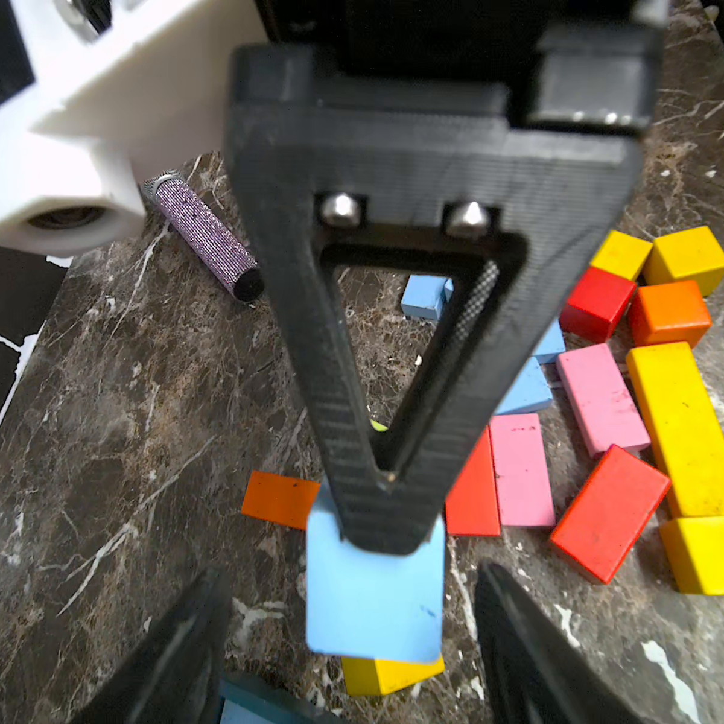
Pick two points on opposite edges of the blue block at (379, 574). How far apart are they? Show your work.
Real size ≈ 3.0 cm
Edges: (306, 571), (443, 578)
Size in the image = sqrt((443 - 306)^2 + (578 - 571)^2) = 137 px
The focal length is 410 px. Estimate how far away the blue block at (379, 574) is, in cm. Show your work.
Distance from the camera = focal length * real size / size in the image = 410 * 3.0 / 137 = 9.0 cm
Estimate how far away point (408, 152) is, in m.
0.063
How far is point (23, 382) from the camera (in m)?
0.452
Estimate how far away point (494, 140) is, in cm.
6.2
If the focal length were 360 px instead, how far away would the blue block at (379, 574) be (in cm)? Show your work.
Distance from the camera = focal length * real size / size in the image = 360 * 3.0 / 137 = 7.9 cm
